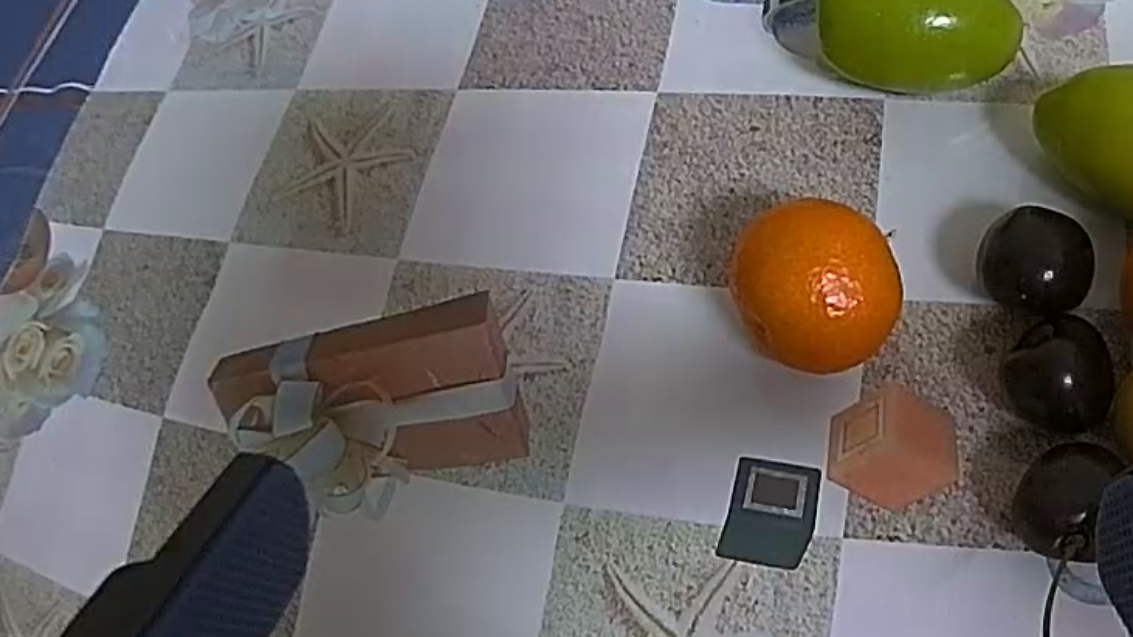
To put the green fruit at (x=896, y=25) at the orange at (x=811, y=270), which way in the frame must it move? Answer with up or down.
Options: down | up
Answer:
down
Horizontally speaking, does the orange at (x=811, y=270) need to move left or right to be in the middle of the image?
Options: left | right
Answer:
left
Is the orange at (x=811, y=270) under 0.02 metres wide?
Options: Yes | No
Answer:
No
